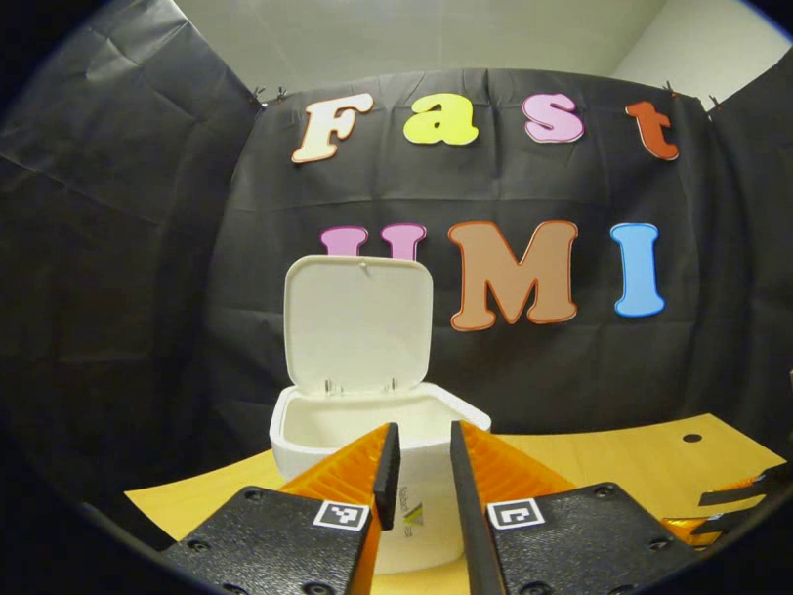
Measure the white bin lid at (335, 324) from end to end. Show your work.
Real size ≈ 19.3 cm
Opposite edges: (284, 324), (431, 324)
Size in pixels = 431 - 284 = 147 px
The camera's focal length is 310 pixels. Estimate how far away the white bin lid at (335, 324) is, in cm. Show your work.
Distance from the camera = focal length · real size / size in pixels = 310 · 19.3 / 147 = 40.7 cm
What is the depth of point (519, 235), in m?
0.748
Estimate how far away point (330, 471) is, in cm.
9.0
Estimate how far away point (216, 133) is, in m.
0.718
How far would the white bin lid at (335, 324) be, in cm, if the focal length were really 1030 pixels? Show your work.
Distance from the camera = focal length · real size / size in pixels = 1030 · 19.3 / 147 = 135.2 cm
